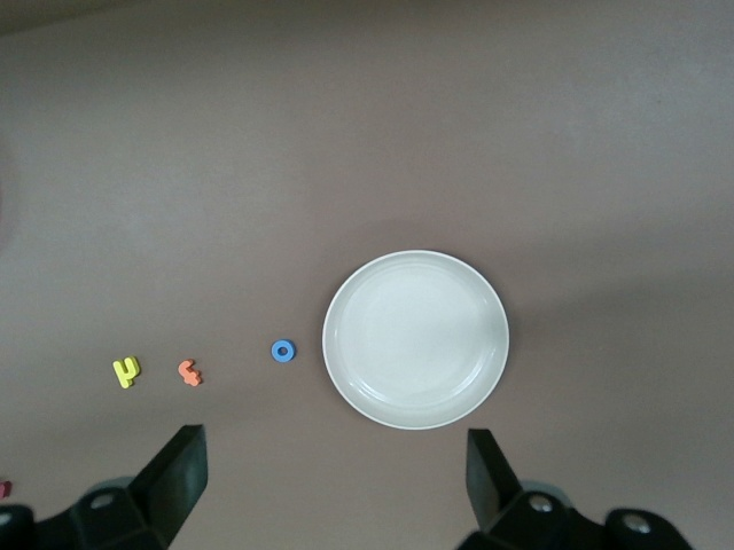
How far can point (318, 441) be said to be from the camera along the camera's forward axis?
519 millimetres

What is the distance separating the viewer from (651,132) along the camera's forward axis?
17.81 inches

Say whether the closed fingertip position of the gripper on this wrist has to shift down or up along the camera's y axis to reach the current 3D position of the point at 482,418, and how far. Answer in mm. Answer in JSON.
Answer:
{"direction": "down", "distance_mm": 103}

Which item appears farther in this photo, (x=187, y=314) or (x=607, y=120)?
(x=187, y=314)

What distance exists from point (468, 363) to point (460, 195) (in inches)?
7.29

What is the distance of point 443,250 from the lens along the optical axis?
18.90 inches

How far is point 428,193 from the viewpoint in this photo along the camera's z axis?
0.472 meters

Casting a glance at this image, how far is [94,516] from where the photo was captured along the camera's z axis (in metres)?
0.100

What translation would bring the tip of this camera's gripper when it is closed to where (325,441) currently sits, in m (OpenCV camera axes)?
(-0.042, 0.134, 0.355)

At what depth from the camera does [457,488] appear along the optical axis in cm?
52.0

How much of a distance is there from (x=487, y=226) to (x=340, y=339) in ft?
0.662

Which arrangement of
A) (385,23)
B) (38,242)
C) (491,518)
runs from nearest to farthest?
(491,518), (385,23), (38,242)

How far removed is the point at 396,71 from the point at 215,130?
0.200 meters

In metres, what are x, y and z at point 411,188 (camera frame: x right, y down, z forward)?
(0.044, -0.094, 0.471)

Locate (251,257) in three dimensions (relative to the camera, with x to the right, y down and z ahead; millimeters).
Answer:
(-130, -22, 490)

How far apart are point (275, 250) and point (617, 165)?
37.3 cm

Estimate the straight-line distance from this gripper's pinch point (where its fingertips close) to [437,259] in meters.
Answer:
0.323

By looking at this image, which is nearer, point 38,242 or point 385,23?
point 385,23

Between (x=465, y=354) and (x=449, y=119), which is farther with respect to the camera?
(x=465, y=354)

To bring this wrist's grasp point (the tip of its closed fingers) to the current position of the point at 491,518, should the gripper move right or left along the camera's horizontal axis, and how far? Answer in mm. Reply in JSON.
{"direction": "right", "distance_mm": 43}

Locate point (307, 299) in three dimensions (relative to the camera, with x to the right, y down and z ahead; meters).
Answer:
(-0.069, 0.025, 0.495)

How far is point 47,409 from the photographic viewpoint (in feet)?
1.732

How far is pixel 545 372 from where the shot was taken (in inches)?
19.49

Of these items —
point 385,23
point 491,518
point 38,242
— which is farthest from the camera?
point 38,242

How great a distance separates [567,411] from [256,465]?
1.206 ft

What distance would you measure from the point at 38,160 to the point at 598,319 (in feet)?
2.096

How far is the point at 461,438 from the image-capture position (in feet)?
1.675
